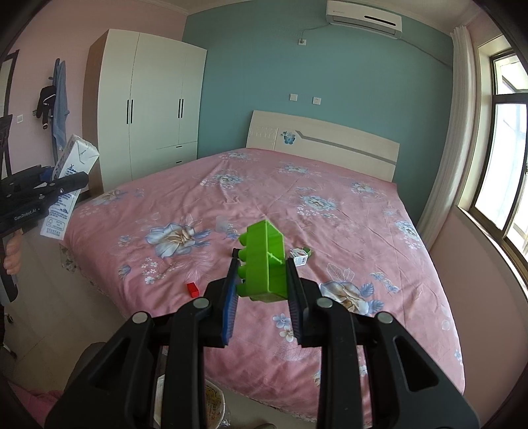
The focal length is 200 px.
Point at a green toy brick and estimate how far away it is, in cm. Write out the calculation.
Pixel: (263, 271)
Endpoints: (244, 262), (285, 260)
Size in pixels = sqrt((285 - 244)**2 + (262 - 260)**2) = 41 px
Actual size ~ 2.2 cm
Distance from the camera = focal length * actual size / size in pixels = 200 * 2.2 / 41 = 10.7 cm
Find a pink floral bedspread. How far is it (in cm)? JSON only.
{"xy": [169, 230], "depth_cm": 73.7}
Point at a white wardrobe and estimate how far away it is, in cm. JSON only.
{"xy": [142, 96], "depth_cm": 167.0}
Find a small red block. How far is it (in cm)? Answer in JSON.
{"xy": [191, 286], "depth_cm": 49.7}
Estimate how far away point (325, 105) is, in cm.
198.6
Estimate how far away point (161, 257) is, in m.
0.60
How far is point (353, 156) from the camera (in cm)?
203.3
